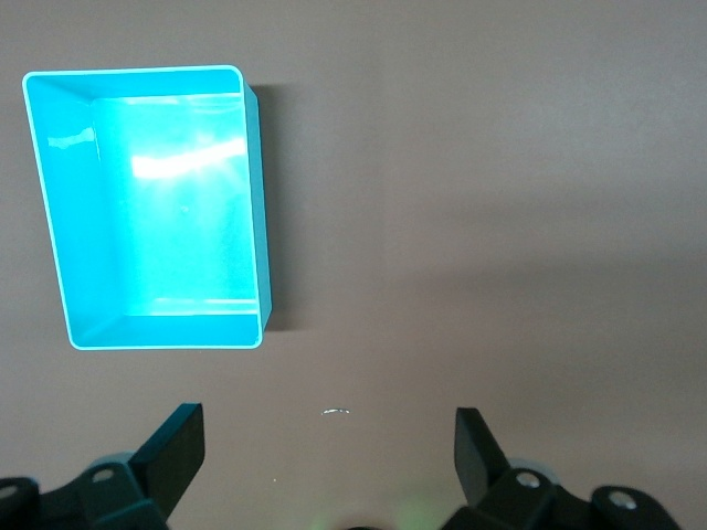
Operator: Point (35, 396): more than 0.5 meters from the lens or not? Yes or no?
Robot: Yes
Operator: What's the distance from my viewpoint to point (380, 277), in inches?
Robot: Looks like 24 inches.
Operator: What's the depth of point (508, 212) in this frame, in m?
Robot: The camera is 0.58 meters from point (508, 212).
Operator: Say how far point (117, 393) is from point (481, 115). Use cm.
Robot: They're about 66 centimeters apart.
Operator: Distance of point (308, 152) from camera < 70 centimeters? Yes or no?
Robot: Yes
